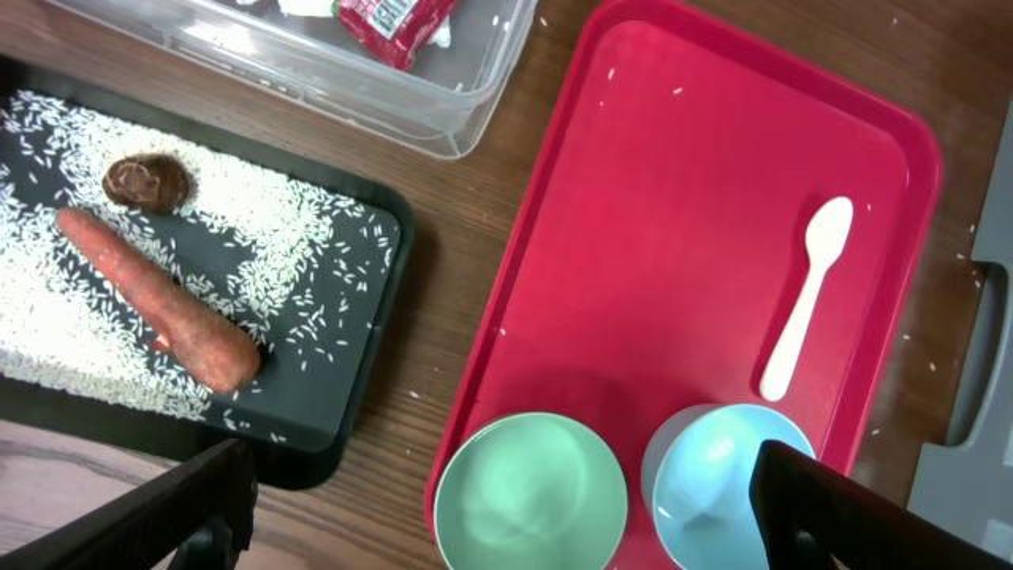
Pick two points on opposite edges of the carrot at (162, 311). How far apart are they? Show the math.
Real size ≈ 13.4 cm
Edges: (66, 237), (250, 379)
Size in the image = √((250 - 66)² + (379 - 237)²) = 232 px
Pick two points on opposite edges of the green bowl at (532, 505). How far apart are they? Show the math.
Real size ≈ 12.0 cm
Edges: (437, 491), (626, 491)
Size in the image = 626 - 437 = 189 px
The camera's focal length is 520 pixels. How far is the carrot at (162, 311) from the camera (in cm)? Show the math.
Distance from the camera = focal length · real size / size in the image = 520 · 13.4 / 232 = 30.0 cm
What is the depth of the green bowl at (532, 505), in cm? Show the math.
Distance from the camera = focal length · real size / size in the image = 520 · 12.0 / 189 = 33.0 cm
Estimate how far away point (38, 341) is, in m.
0.30
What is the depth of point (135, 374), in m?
0.31
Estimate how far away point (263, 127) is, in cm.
32.5
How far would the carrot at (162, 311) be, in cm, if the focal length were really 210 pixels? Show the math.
Distance from the camera = focal length · real size / size in the image = 210 · 13.4 / 232 = 12.1 cm
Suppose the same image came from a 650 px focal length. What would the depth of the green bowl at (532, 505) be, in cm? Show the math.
Distance from the camera = focal length · real size / size in the image = 650 · 12.0 / 189 = 41.3 cm
